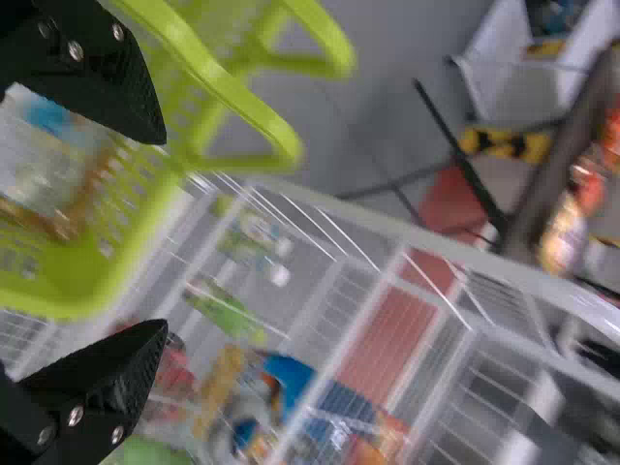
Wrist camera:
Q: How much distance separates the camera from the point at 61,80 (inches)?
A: Approximately 4.2in.
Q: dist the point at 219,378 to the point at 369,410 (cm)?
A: It comes to 22.5cm.
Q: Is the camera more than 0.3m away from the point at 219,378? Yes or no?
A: Yes
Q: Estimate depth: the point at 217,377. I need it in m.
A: That's 0.565m.
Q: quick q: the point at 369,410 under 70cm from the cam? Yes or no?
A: Yes
